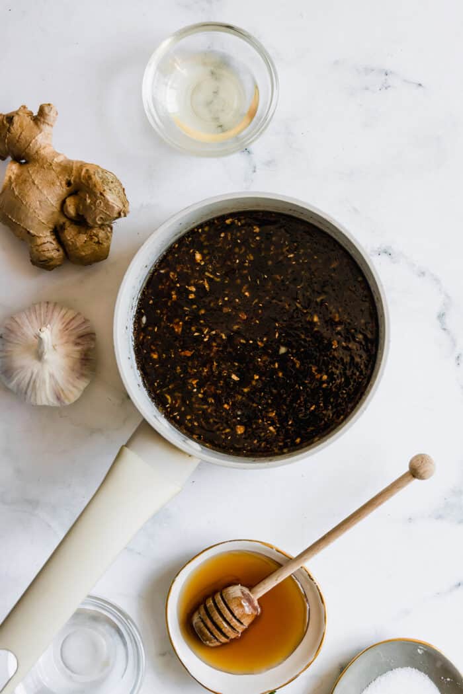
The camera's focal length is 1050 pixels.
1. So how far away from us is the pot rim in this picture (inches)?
About 23.0 inches.
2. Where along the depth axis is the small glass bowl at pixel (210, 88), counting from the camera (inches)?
About 25.1 inches.
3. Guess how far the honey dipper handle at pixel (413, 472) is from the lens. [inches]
About 23.3 inches.
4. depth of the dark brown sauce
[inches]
About 22.9 inches.
